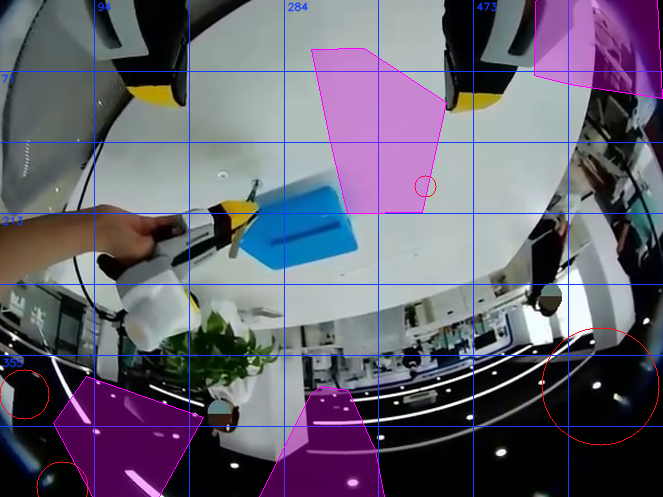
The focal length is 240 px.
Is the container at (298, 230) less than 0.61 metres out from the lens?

Yes.

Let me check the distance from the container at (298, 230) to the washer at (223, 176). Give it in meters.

Close to 0.168 metres.

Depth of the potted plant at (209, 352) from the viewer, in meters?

The depth is 0.600 metres.

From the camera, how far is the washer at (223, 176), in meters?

Its depth is about 0.290 metres.

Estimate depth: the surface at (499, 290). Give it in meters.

The depth is 3.185 metres.

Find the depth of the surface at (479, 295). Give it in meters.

Around 2.194 metres.

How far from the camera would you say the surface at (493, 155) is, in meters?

Its depth is about 0.307 metres.

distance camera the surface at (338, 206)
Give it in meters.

About 0.320 metres from the camera.

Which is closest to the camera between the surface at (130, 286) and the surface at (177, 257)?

The surface at (130, 286) sits closer.

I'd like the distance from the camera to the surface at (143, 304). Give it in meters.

I'd say 0.151 metres.

